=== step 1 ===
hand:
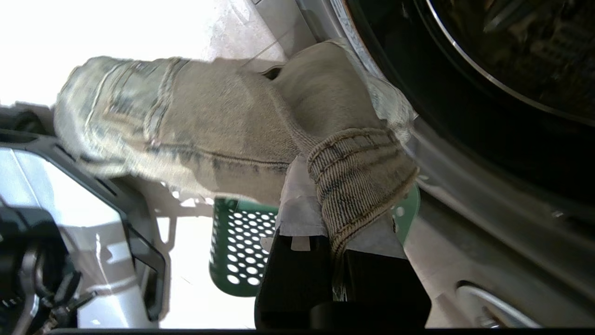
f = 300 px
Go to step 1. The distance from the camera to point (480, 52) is 436 millimetres.
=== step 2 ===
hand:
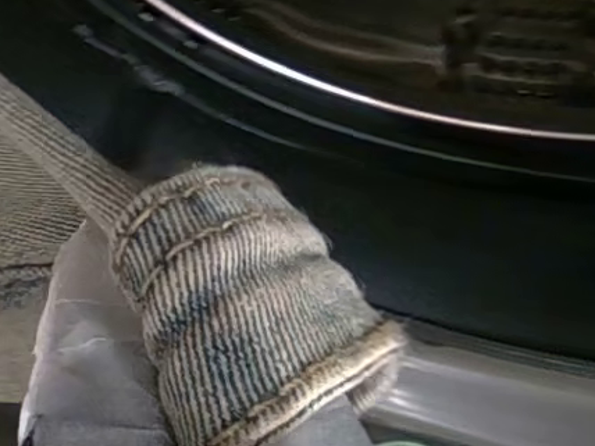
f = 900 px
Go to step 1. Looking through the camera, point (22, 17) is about 572 millimetres away.
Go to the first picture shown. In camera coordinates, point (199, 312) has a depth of 918 millimetres.
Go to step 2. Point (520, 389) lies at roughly 459 millimetres from the camera.
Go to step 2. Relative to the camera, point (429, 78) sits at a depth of 474 millimetres.
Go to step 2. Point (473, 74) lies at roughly 480 millimetres from the camera.
